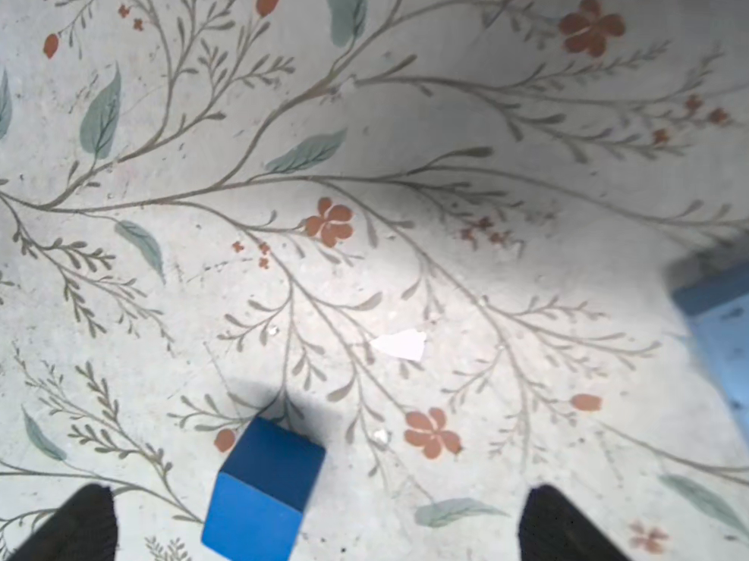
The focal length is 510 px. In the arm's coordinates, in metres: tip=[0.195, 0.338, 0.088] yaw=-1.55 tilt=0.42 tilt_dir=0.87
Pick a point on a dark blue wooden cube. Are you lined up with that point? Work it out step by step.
Dark blue wooden cube: at (262, 499)
Spot straight below the gripper: (389, 338)
Gap right in the image ≈ -0.034 m
Gap up in the image ≈ -0.042 m
Image right, in the arm's axes = (cos(yaw), sin(yaw)) = (cos(-1.55), sin(-1.55)) = (0.021, -1.000)
Image up, in the arm's axes = (-sin(yaw), cos(yaw)) = (1.000, 0.021)
Move = gap right × image right + gap up × image up = -0.034 × (0.021, -1.000) + (-0.042) × (1.000, 0.021) = (-0.043, 0.033) m
New position = tip + move = (0.195, 0.338) + (-0.043, 0.033) = (0.152, 0.371) m
Length of the move = √((-0.043)² + 0.033²) = 0.054 m
Lined up (within 0.02 m)? 0.054 ≥ 0.02, so no
